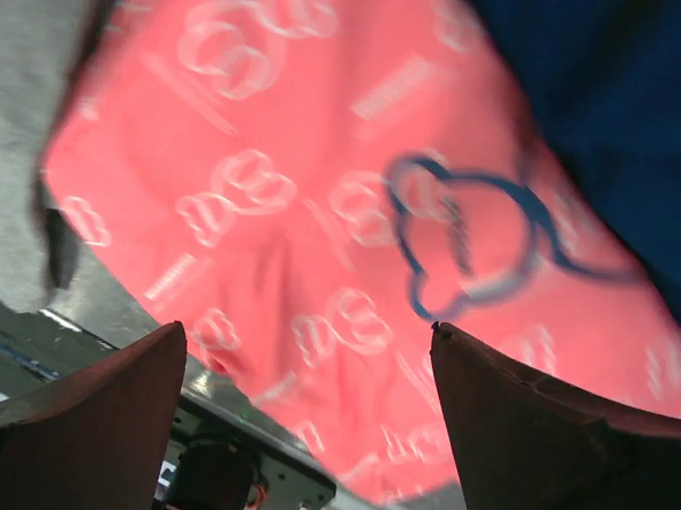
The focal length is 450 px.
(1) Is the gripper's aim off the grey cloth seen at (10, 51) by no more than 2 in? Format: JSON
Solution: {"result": false}
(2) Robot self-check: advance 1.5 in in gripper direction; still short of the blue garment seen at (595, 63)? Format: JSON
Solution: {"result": true}
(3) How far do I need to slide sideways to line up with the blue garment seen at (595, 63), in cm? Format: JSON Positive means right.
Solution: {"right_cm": 10.1}
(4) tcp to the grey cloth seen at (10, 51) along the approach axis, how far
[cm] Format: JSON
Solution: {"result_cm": 15.0}
